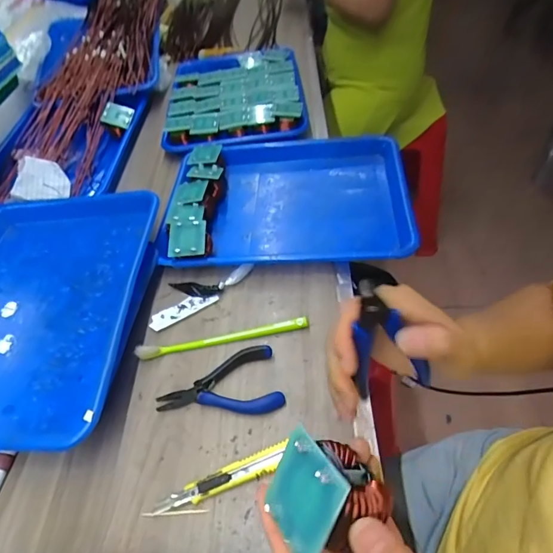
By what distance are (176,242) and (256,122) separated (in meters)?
0.310

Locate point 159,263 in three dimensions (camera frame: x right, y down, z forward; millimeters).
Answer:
(-148, -17, 516)

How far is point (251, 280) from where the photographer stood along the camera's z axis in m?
0.512

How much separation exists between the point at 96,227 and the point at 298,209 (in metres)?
0.280

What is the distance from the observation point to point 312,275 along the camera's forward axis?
0.503 meters

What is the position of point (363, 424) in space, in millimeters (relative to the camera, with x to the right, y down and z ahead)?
(81, 137, 377)

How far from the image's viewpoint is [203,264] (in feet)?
1.656

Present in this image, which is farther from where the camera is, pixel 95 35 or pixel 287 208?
pixel 95 35

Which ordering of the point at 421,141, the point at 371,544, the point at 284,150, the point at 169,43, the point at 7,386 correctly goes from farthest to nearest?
the point at 421,141, the point at 169,43, the point at 284,150, the point at 7,386, the point at 371,544

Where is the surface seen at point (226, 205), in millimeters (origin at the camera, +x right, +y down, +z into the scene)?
(-75, -106, 610)

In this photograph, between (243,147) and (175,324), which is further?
(243,147)

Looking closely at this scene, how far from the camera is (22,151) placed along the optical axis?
768mm

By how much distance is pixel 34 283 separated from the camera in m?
0.512

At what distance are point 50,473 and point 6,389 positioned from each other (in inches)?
3.93

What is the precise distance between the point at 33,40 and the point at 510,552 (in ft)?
3.752

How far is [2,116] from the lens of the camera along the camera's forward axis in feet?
2.592

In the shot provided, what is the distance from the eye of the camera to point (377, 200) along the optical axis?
592 mm

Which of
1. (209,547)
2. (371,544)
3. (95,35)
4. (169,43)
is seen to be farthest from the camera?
(169,43)

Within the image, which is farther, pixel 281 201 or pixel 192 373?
pixel 281 201

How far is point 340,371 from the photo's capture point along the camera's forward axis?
241 mm

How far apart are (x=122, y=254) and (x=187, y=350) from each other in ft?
0.519

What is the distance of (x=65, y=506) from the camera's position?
14.49 inches

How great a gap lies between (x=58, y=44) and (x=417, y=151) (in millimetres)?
1055
